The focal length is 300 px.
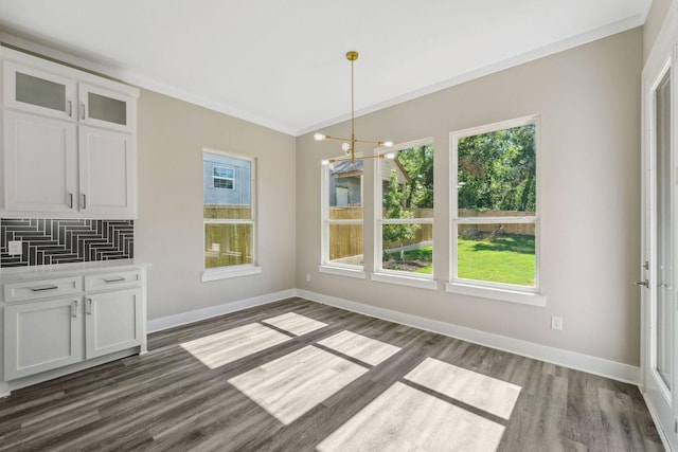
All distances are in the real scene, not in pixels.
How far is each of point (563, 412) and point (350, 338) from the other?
1.96 metres

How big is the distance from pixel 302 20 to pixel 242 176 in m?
2.60

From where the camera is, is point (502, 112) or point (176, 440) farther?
point (502, 112)

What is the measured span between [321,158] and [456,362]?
347 centimetres

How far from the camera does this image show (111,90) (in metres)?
2.93

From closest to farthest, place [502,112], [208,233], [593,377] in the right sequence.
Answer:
1. [593,377]
2. [502,112]
3. [208,233]

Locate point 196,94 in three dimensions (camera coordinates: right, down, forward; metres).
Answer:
(-1.83, -1.68, 3.82)

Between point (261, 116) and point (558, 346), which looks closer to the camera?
point (558, 346)

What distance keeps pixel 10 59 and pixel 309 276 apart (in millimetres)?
4084

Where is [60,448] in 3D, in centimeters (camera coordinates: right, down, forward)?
(-163, 130, 175)

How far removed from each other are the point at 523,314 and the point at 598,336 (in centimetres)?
55

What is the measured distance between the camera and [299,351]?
120 inches

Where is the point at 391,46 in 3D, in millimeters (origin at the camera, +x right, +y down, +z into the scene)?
(488, -1677, 2771)

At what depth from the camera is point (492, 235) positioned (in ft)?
10.6

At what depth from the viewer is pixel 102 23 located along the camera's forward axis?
2482 millimetres

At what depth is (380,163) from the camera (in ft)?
13.8

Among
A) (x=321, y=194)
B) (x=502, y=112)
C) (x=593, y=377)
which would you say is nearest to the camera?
(x=593, y=377)

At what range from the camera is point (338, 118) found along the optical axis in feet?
15.1

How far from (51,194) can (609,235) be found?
4.81 meters

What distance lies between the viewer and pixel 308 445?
1779 mm

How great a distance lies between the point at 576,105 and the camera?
8.70 ft

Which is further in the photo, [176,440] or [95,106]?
[95,106]

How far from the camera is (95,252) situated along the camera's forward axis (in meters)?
3.12
